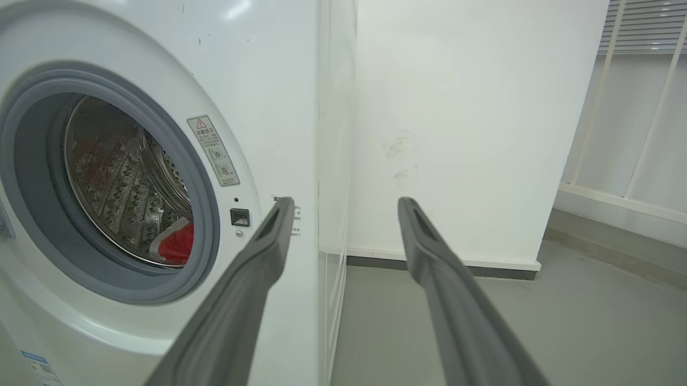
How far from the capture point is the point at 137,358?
1.384 feet

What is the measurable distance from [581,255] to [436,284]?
1.477 metres

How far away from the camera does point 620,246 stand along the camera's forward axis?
107.8cm

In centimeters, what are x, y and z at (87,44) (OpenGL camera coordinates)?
(-27.5, 15.8, -27.2)

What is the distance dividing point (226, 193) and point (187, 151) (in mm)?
65

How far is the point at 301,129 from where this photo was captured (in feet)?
0.852

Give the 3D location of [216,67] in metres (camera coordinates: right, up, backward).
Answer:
(-0.119, 0.116, -0.249)

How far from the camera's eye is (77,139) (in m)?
0.467

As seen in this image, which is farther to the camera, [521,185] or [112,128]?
[521,185]

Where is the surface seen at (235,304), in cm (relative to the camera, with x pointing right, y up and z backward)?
(-2.7, -2.9, -6.8)

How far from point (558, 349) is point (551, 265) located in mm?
473

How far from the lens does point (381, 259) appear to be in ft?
3.394

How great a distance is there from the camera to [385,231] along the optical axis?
1.003m

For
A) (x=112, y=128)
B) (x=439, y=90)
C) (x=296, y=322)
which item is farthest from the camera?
(x=439, y=90)

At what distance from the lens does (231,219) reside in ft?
1.075

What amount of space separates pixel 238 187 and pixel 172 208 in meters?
0.583

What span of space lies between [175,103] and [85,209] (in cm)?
37.2

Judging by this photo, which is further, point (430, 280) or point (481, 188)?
point (481, 188)

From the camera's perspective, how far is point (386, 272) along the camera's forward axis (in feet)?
3.353

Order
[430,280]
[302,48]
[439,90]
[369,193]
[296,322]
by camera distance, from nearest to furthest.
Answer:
[430,280], [302,48], [296,322], [439,90], [369,193]

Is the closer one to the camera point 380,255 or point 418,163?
point 418,163

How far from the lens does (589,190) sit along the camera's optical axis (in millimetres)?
1220

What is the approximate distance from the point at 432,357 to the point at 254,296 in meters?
0.758
